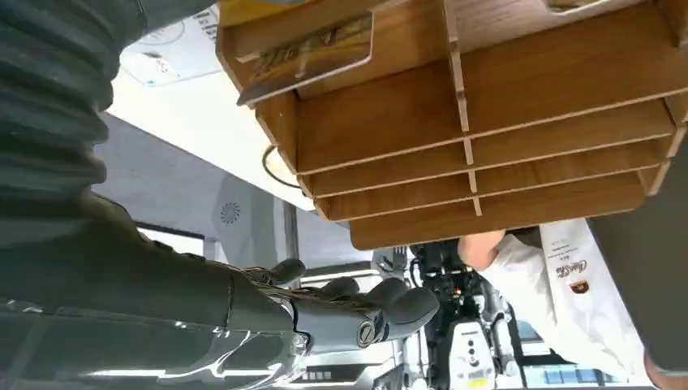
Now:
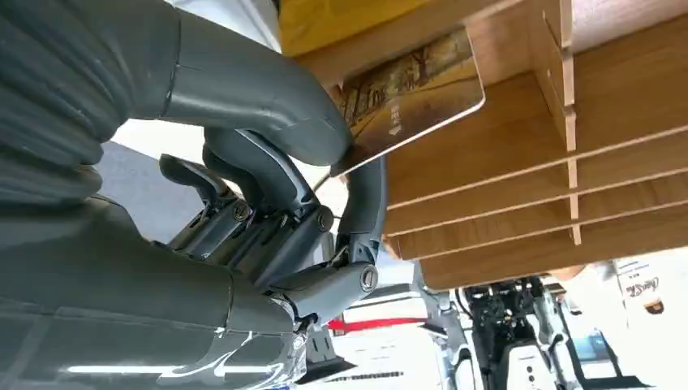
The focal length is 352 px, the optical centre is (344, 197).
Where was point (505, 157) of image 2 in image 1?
[415, 132]
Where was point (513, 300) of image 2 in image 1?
[462, 279]
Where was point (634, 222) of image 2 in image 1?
[524, 198]
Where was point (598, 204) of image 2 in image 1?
[493, 180]
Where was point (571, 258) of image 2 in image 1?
[475, 227]
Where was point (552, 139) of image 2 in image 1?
[452, 120]
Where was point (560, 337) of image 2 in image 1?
[501, 315]
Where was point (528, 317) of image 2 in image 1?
[475, 297]
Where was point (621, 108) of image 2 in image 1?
[508, 98]
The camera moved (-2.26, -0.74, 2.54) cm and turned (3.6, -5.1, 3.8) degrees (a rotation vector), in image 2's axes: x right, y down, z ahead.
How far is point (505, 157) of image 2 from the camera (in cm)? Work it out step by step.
In image 1: (415, 132)
Lens distortion: small
Corrected for the turn = (415, 132) rotated by (-3.6, 5.1, -3.8) degrees = (444, 148)
Parallax in x = 444 - 505 = -61 px
Pixels from centre = 444 - 344 = 100 px
Depth = (focal length * move right - pixels from centre * move ahead) / parallax = (352 * (-2.26) - 100 * 2.54) / (-61) = (-795.52 - 254) / (-61) = -1049.52 / (-61) = 17.2 cm
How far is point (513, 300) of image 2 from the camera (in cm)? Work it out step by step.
In image 1: (462, 279)
Lens distortion: small
Corrected for the turn = (462, 279) rotated by (-3.6, 5.1, -3.8) degrees = (507, 297)
Parallax in x = 507 - 513 = -6 px, too small to triangulate
Estimated depth: about 197.6 cm
